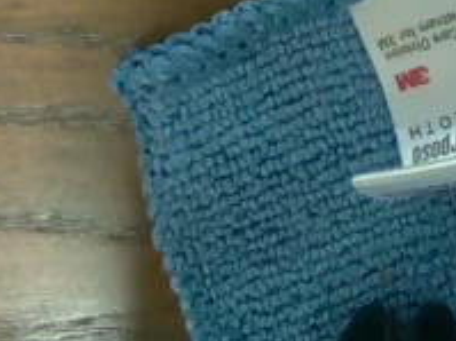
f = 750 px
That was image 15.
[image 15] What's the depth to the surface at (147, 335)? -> 103 mm
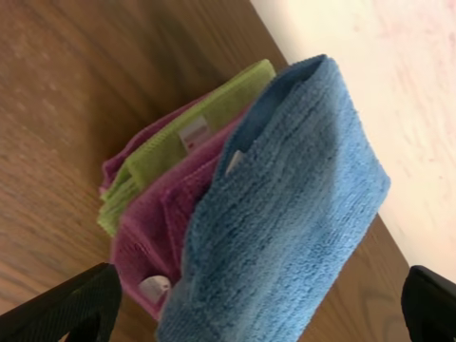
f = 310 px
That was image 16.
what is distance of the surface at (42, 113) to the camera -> 198 mm
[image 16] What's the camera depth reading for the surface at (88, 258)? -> 214 mm
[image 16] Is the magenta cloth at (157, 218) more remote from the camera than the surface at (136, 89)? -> nope
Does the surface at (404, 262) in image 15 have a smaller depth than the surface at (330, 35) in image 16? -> yep
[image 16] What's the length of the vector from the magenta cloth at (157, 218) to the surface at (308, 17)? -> 253 mm
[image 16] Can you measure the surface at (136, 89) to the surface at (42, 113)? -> 60 mm
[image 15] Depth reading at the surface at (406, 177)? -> 91 mm
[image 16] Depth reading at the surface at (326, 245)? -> 182 mm
